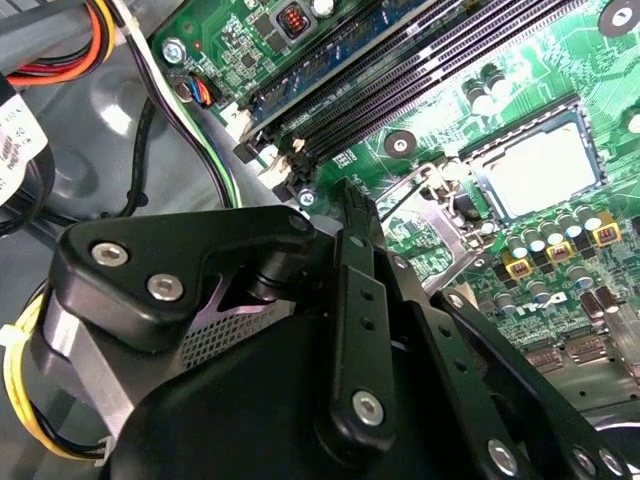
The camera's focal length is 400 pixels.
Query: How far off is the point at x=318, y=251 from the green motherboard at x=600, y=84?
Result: The Euclidean distance from the green motherboard at x=600, y=84 to the point at x=318, y=251 measures 110 millimetres.
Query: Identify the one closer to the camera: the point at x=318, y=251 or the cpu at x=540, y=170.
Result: Comparing the point at x=318, y=251 and the cpu at x=540, y=170, the smaller distance from the camera belongs to the point at x=318, y=251.
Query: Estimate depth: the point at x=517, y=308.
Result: From the lens, the point at x=517, y=308 is about 208 millimetres away.
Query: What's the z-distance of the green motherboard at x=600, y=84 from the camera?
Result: The depth of the green motherboard at x=600, y=84 is 131 millimetres.
